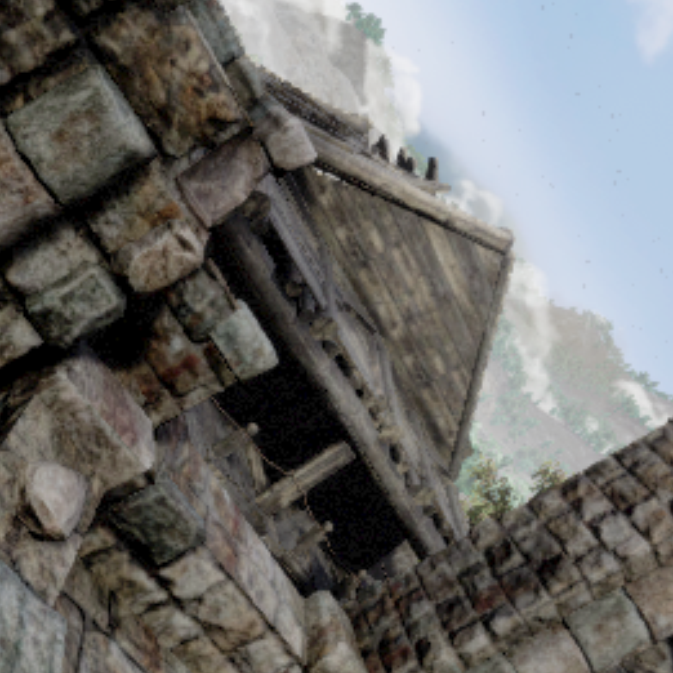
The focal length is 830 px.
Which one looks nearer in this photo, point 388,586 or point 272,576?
point 272,576

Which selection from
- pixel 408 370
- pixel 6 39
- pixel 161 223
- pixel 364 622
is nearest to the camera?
pixel 6 39

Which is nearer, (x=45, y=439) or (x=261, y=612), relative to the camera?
(x=45, y=439)

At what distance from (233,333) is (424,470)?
10.1 meters

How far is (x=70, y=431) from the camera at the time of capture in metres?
4.56

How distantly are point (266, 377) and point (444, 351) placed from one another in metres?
3.60

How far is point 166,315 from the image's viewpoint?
537cm

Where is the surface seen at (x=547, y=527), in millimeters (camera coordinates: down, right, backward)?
(1896, 2076, -7846)

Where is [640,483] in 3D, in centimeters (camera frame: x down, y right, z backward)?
(145, 294, -775)

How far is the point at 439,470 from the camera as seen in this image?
1674cm

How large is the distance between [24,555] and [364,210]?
37.1ft

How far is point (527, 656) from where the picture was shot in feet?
23.5

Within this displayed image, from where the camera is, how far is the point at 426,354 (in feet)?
53.0

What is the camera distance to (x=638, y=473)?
7.88m

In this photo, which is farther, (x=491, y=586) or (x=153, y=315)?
(x=491, y=586)

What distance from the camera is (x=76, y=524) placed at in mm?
4225

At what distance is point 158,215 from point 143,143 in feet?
1.42

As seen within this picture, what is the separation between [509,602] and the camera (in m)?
7.31

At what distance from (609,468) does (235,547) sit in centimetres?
384

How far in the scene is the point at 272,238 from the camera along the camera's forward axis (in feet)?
45.8

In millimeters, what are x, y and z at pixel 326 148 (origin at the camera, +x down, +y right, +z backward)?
(-2968, -139, -13849)

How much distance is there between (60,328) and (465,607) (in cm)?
487

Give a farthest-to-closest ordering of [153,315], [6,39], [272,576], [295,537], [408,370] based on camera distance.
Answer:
[408,370] > [295,537] > [272,576] > [153,315] > [6,39]
